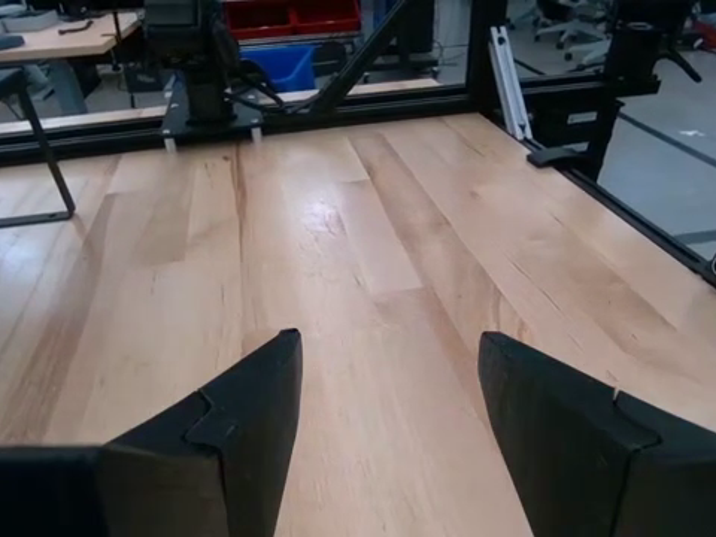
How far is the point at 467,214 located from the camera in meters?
0.45

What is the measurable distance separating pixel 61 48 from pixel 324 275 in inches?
62.57

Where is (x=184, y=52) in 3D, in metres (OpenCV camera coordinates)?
(-0.199, -0.247, 0.549)

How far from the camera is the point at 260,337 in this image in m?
0.32

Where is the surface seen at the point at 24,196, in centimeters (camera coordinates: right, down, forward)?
(-36.1, -7.8, 51.3)

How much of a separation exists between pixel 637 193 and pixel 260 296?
2.36 meters

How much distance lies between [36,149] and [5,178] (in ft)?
0.17

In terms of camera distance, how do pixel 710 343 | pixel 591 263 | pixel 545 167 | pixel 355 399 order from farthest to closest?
pixel 545 167, pixel 591 263, pixel 710 343, pixel 355 399

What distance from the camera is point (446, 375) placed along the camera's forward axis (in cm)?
29.2

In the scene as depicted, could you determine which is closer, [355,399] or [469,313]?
[355,399]

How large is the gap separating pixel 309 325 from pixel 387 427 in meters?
0.10

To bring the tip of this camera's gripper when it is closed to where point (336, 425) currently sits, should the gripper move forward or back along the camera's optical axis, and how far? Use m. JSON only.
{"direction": "forward", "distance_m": 0.155}

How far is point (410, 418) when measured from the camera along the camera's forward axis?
0.27 metres

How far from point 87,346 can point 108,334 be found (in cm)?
1.5

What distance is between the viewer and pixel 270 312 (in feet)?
1.13

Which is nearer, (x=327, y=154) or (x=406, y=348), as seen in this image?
(x=406, y=348)

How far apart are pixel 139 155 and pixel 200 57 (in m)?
0.14

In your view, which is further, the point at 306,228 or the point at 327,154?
the point at 327,154

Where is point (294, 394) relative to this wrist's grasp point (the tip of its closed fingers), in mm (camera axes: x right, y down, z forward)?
(-21, 6, -12)

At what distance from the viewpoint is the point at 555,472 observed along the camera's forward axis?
0.07m

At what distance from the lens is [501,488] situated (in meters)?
0.23

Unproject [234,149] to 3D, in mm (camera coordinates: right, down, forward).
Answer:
(-153, -147, 596)

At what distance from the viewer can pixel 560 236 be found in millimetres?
413

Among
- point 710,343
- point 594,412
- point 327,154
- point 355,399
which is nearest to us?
point 594,412

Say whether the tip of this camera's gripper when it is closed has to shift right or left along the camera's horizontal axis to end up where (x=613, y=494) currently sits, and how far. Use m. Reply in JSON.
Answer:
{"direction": "right", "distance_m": 0.025}

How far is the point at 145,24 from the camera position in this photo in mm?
531

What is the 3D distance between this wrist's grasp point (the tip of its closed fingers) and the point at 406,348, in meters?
0.20
